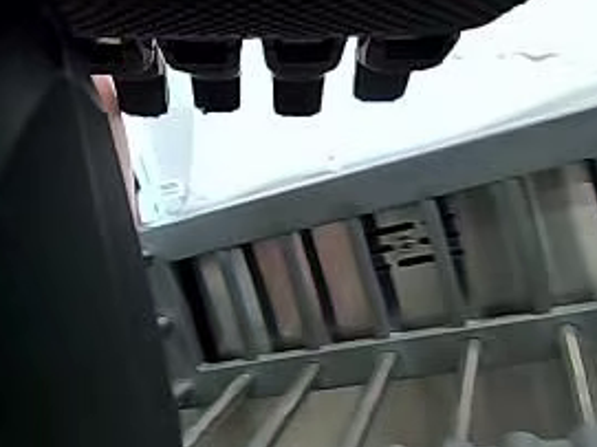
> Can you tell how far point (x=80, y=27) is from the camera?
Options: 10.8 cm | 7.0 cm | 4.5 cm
7.0 cm
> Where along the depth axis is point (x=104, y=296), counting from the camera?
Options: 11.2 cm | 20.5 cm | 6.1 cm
6.1 cm
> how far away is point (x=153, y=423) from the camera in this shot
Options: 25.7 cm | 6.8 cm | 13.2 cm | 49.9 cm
6.8 cm
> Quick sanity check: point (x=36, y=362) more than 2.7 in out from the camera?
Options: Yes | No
No
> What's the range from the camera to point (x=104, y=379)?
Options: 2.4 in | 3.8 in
2.4 in
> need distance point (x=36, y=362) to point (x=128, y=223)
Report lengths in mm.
19 mm
